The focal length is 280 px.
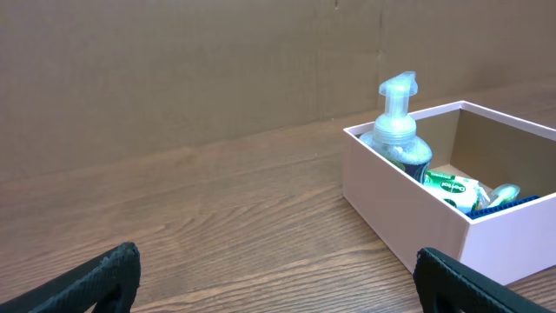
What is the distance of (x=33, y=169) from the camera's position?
550mm

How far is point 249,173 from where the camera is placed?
0.482 m

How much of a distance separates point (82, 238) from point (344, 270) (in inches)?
13.70

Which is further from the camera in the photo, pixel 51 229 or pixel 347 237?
pixel 51 229

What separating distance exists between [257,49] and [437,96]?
465 mm

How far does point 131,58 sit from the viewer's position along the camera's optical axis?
1.655 ft

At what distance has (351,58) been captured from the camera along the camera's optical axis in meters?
0.603

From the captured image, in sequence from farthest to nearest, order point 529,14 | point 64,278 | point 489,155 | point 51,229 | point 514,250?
point 529,14
point 51,229
point 489,155
point 514,250
point 64,278

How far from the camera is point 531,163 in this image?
317 millimetres

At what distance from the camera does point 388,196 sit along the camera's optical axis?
11.24 inches

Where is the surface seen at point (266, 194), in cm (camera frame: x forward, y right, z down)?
(42.4, -2.0, 5.5)

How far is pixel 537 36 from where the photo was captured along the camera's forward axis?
0.688m

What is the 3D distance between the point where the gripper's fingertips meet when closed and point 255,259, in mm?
237

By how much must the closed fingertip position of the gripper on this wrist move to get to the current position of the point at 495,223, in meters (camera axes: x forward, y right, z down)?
(0.110, 0.160, 0.015)

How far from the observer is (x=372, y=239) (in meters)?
0.323

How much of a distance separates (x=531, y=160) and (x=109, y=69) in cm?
64.0

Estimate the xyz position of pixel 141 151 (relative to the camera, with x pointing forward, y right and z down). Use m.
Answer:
(0.585, -0.288, -0.012)

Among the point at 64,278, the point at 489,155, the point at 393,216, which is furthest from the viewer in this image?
the point at 489,155

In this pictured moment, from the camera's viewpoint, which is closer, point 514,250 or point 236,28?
point 514,250

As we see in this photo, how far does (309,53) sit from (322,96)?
0.097 metres

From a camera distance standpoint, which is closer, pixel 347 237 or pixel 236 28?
pixel 347 237

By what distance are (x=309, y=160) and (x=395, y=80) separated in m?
0.242

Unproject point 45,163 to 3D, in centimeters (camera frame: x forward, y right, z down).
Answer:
(55.0, -46.2, 1.3)

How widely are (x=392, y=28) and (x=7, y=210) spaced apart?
789 mm

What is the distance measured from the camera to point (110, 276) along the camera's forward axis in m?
0.079

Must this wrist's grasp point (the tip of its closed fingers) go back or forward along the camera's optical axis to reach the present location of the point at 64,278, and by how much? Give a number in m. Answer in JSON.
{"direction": "back", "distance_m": 0.028}

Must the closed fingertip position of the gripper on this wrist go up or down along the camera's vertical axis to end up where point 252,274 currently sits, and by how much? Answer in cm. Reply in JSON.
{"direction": "down", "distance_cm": 9.0}
